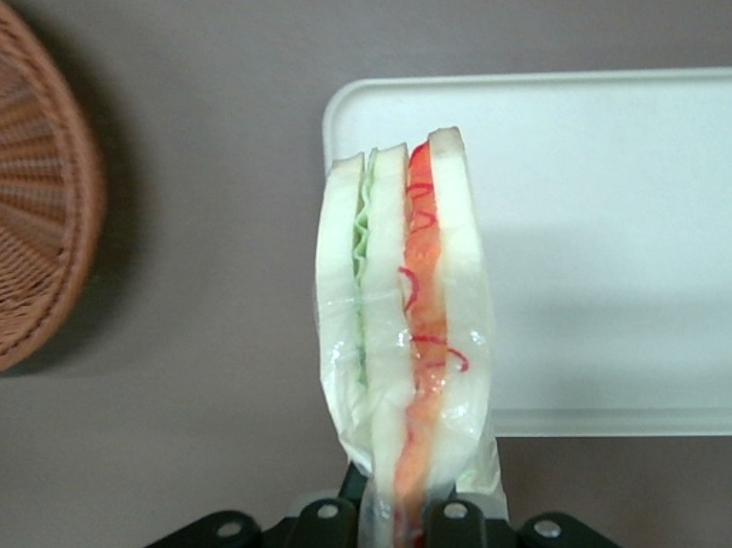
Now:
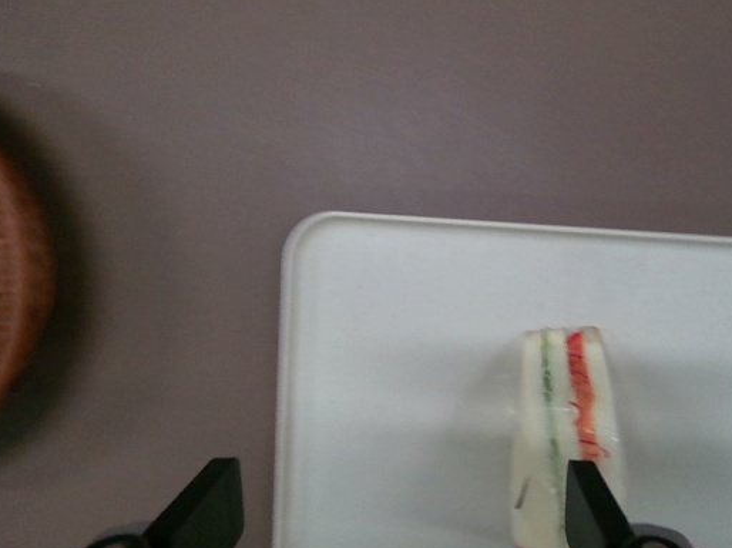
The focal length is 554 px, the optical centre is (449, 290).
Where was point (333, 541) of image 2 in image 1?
hidden
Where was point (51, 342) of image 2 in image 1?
[113, 235]
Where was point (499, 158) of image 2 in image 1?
[515, 14]
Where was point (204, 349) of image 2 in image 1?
[256, 226]
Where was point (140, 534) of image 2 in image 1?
on the gripper
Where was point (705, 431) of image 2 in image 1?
[719, 253]
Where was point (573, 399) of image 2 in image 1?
moved
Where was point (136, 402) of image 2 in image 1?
[199, 283]
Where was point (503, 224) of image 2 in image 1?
[525, 77]
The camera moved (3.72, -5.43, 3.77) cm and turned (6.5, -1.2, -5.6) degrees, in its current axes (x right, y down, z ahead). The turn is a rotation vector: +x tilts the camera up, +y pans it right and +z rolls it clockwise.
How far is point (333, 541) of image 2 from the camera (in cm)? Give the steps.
In image 1: hidden, so can't triangulate
Depth by eye ~ 38.2 cm
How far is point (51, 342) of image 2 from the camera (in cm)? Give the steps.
In image 1: (113, 235)
Lens distortion: small
Corrected for the turn = (113, 235) rotated by (-6.5, 1.2, 5.6) degrees = (135, 267)
Disparity in x = 135 - 51 = 84 px
Pixels from centre = 135 - 449 = -314 px
Depth = (focal length * move right - pixels from centre * move ahead) / disparity = (554 * 3.72 - (-314) * 3.77) / 84 = (2060.88 - (-1183.78)) / 84 = 3244.66 / 84 = 38.6 cm
